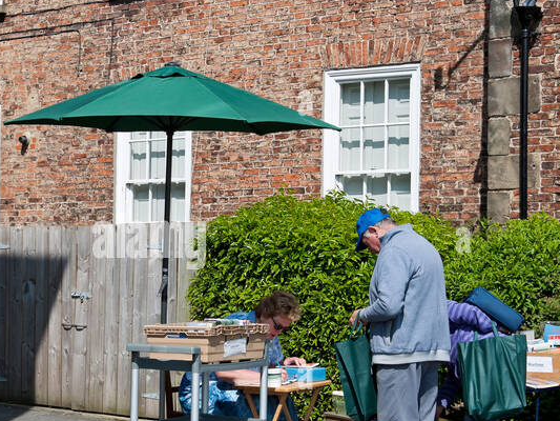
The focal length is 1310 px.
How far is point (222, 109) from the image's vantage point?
31.4ft

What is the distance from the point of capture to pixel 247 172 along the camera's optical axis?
50.9 ft

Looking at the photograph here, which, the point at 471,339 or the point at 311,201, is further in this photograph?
the point at 311,201

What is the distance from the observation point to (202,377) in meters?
8.39

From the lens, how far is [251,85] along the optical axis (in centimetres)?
1549

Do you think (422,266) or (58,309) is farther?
(58,309)

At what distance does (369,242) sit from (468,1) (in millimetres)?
5394

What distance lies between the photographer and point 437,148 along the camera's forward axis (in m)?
14.1

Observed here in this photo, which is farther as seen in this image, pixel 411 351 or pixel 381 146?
pixel 381 146

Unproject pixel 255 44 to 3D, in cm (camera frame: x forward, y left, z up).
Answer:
(1547, 29, 193)

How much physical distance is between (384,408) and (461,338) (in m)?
0.91

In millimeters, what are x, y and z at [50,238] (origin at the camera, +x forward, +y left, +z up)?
(14212, 2507, -300)

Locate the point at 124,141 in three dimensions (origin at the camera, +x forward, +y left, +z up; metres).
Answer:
(16.70, 1.99, 0.88)

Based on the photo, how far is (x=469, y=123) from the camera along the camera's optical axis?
13.9 m

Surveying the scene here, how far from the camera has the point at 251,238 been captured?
12660mm

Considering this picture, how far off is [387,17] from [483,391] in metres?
6.24

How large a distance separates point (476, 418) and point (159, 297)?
4677 millimetres

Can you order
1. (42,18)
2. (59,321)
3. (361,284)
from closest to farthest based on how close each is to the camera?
(361,284)
(59,321)
(42,18)

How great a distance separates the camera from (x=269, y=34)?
1536 cm

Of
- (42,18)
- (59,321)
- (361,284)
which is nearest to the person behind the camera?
(361,284)

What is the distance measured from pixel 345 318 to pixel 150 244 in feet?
8.57

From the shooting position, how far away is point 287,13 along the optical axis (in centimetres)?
1521

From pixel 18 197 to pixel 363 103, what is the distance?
17.8 feet
